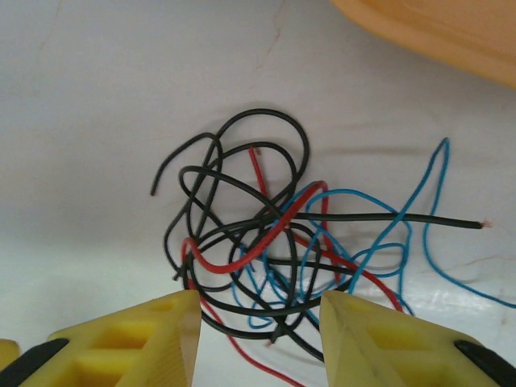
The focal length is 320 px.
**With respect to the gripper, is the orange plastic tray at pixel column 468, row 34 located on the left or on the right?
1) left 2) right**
2) right

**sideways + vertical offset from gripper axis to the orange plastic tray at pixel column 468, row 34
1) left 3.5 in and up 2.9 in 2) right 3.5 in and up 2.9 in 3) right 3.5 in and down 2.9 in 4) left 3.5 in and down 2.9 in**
2) right 3.5 in and up 2.9 in

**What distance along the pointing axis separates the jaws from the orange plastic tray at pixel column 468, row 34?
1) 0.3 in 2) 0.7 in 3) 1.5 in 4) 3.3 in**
4) 3.3 in

